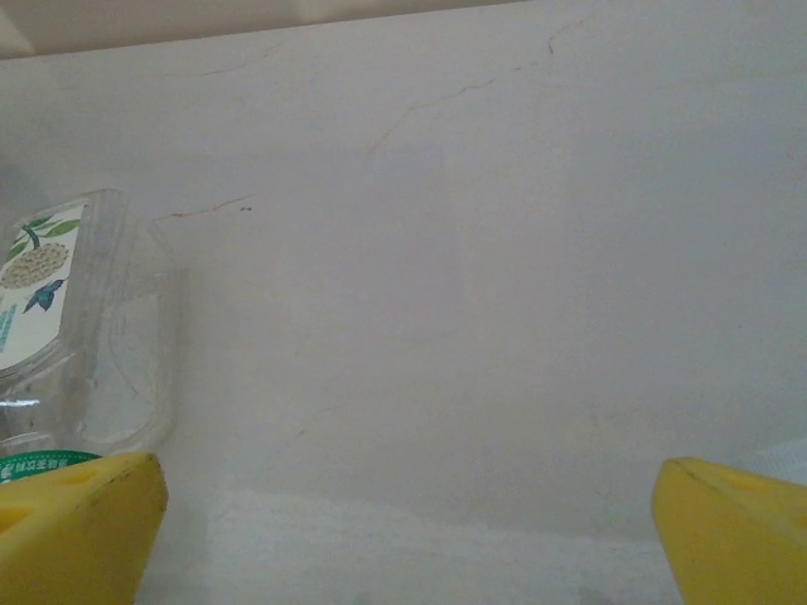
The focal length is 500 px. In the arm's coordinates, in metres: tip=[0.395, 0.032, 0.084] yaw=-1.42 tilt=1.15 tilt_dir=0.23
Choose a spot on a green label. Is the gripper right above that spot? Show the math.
Green label: at (32, 463)
Where the gripper would land: (444, 561)
Offset right in the picture ≈ -0.113 m
Offset up in the picture ≈ 0.018 m
Picture right, in the arm's axes = (cos(yaw), sin(yaw)) = (cos(-1.42), sin(-1.42)) = (0.150, -0.989)
Picture up, in the arm's axes = (-sin(yaw), cos(yaw)) = (0.989, 0.150)
Move = offset right × picture right + offset up × picture up = -0.113 × (0.150, -0.989) + 0.018 × (0.989, 0.150) = (0.001, 0.114) m
Goal = tip + move = (0.395, 0.032) + (0.001, 0.114) = (0.396, 0.146) m
Length of the move = √(0.001² + 0.114²) = 0.114 m
Lined up (within 0.02 m)? 0.114 ≥ 0.02, so no
